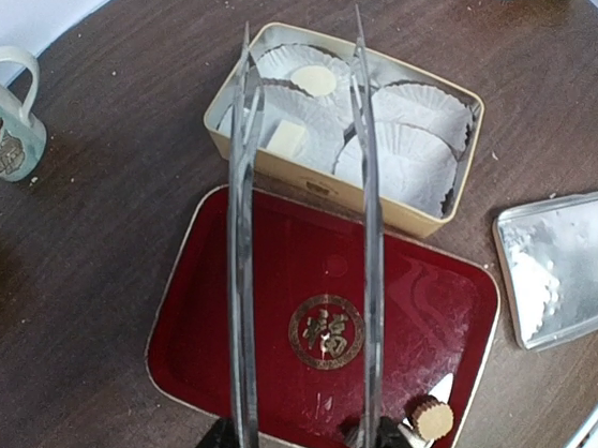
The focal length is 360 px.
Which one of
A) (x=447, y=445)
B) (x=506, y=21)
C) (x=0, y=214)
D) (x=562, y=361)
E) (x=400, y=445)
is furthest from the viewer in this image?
(x=506, y=21)

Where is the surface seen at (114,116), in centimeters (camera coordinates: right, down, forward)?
(-18.1, -10.8, 31.4)

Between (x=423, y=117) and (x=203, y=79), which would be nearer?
(x=423, y=117)

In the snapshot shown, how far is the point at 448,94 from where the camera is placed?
26.3cm

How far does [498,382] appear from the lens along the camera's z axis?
0.786 ft

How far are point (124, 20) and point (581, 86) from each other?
0.538 meters

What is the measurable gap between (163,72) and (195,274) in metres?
0.208

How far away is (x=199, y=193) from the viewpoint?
0.288 m

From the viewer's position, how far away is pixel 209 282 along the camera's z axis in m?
0.267

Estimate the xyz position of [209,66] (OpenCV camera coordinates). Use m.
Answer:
(-0.086, -0.153, 0.322)

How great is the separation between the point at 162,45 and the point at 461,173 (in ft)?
1.040

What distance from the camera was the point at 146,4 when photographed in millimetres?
357

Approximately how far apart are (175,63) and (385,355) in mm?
329

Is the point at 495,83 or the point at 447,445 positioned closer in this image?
the point at 447,445

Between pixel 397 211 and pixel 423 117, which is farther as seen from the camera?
pixel 423 117

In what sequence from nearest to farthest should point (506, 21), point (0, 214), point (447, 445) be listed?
point (447, 445), point (0, 214), point (506, 21)

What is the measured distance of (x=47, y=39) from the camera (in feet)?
1.177

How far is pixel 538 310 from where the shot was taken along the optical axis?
9.83 inches

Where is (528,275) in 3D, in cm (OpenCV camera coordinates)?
(19.2, 4.1, 25.7)

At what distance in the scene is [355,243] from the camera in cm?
27.0

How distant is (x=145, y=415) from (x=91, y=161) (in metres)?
0.234

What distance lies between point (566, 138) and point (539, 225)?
0.111 metres

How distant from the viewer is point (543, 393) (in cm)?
23.3
